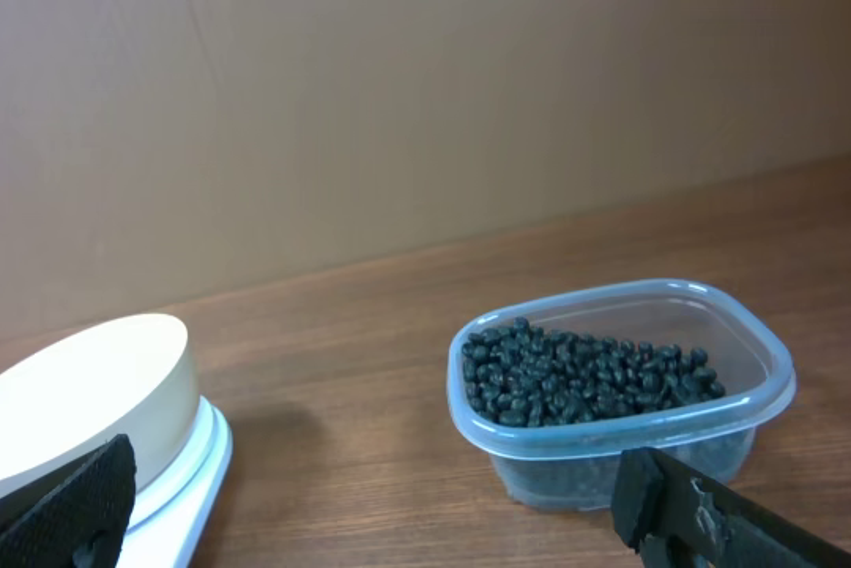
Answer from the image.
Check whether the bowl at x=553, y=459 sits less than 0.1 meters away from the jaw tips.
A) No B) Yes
A) No
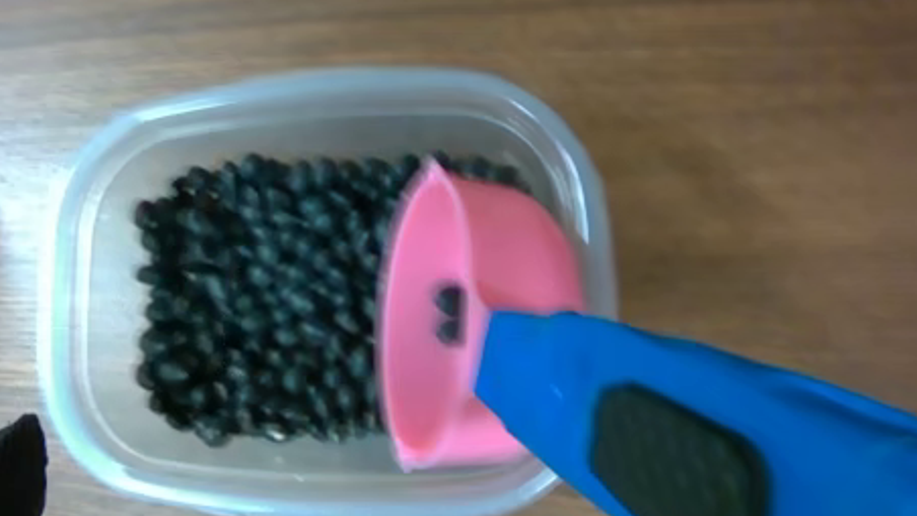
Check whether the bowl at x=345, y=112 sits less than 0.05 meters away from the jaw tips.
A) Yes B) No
B) No
